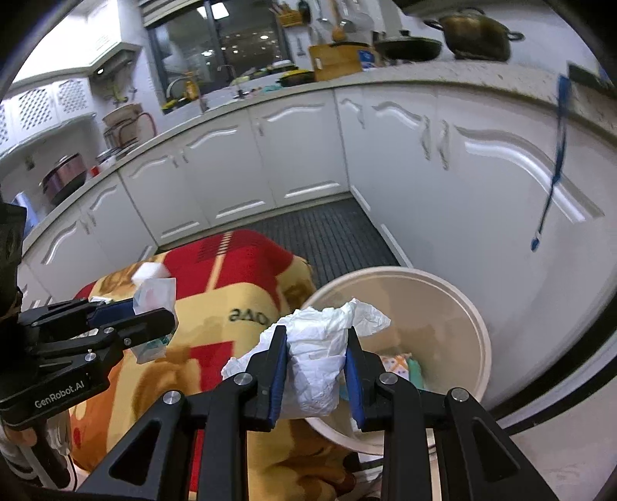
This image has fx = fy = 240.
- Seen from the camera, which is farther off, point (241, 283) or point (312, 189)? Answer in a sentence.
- My answer is point (312, 189).
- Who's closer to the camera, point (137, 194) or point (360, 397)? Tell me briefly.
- Point (360, 397), I think.
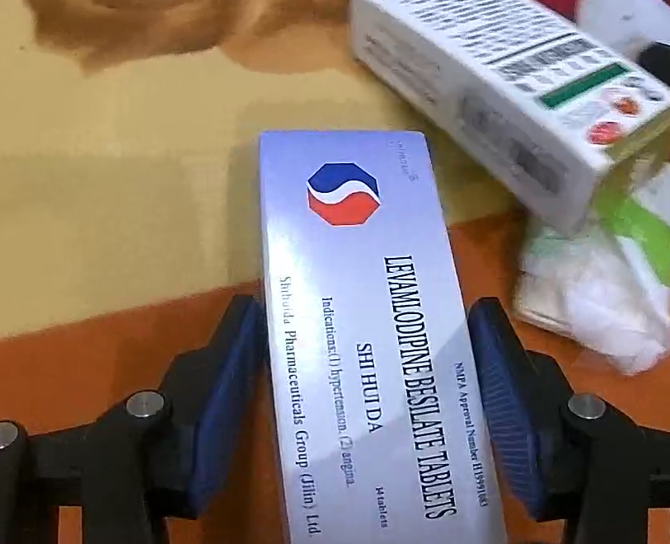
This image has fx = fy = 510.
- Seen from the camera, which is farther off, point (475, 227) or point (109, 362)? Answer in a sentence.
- My answer is point (475, 227).
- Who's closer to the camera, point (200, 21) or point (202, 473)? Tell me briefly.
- Point (202, 473), I think.
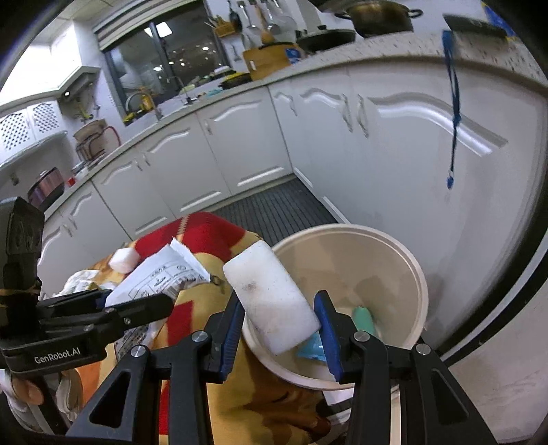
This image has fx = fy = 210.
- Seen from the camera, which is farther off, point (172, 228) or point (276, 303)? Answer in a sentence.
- My answer is point (172, 228).
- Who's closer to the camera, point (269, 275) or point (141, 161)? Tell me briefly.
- Point (269, 275), I think.
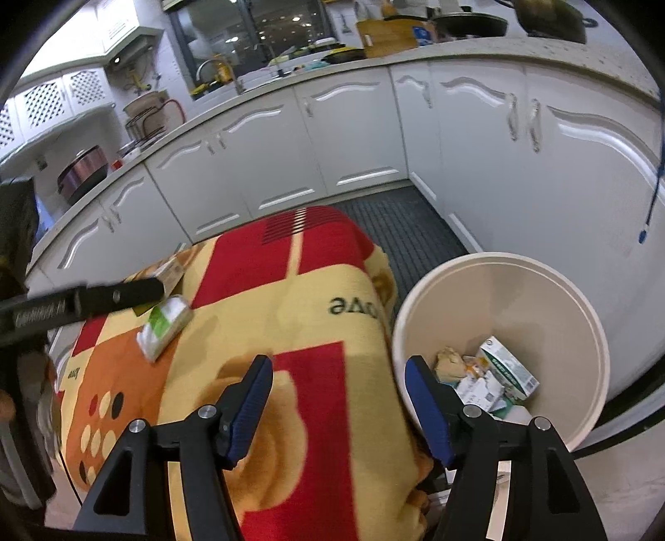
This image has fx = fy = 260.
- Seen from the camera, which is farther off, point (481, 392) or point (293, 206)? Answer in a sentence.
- My answer is point (293, 206).
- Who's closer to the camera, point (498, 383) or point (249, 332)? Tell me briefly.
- Point (249, 332), I think.
